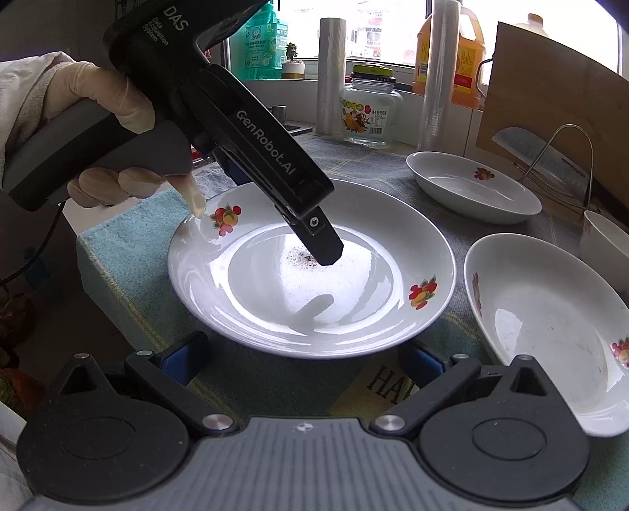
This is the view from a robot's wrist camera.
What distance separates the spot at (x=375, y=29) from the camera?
~597mm

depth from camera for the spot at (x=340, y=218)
~242mm

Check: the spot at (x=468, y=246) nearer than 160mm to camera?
No

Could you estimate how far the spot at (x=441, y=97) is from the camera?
~379mm

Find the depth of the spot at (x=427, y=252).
~189mm

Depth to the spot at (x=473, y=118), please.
~421mm

